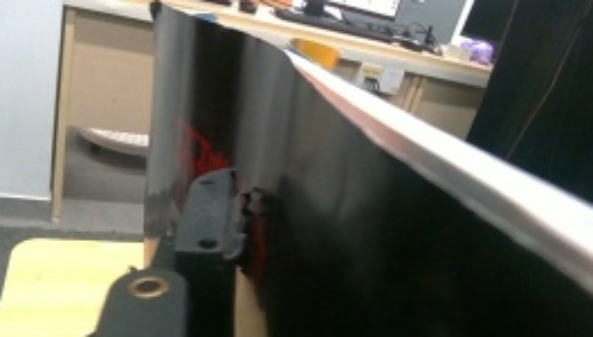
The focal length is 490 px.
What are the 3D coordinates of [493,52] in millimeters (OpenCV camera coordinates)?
(757, -449, 2009)

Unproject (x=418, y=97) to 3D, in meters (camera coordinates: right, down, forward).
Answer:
(0.435, -0.255, 1.834)

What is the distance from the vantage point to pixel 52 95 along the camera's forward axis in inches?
54.14

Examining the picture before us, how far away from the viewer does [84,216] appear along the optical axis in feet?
5.16

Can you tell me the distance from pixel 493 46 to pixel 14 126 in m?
1.81

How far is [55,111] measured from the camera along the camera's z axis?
139.6 cm

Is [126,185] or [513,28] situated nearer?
[513,28]

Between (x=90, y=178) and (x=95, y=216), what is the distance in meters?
0.29

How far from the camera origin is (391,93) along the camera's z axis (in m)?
1.75

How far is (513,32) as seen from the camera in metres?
1.61

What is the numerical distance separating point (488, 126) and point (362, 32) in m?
0.54

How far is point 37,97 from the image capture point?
1.36 m

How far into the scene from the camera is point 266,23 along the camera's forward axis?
1.54m

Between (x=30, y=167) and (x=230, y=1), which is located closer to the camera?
(x=30, y=167)

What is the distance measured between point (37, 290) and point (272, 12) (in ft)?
5.02

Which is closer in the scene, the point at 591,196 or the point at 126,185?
the point at 591,196

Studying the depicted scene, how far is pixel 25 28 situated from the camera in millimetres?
1270
